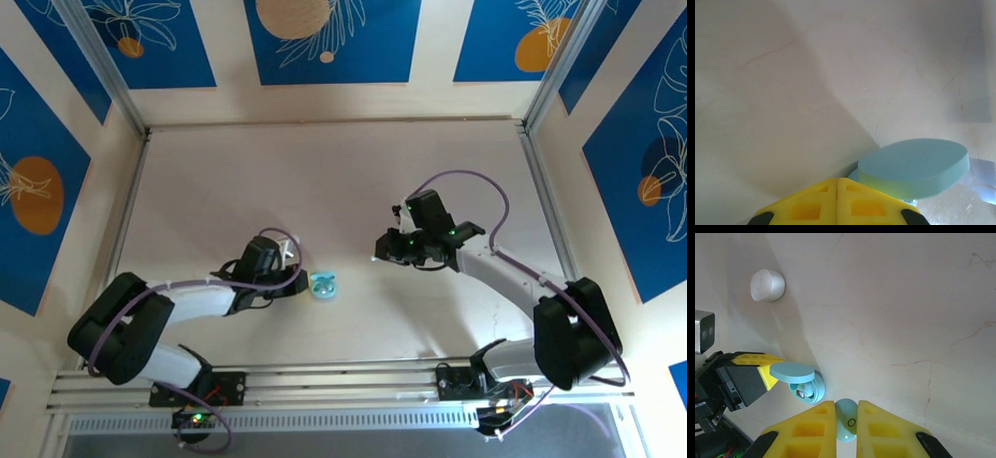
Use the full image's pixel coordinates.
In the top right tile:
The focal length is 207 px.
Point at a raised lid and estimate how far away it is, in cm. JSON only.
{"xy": [917, 165], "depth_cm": 9.0}
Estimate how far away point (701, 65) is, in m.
0.076
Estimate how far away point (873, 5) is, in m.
0.133
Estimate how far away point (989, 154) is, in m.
0.259
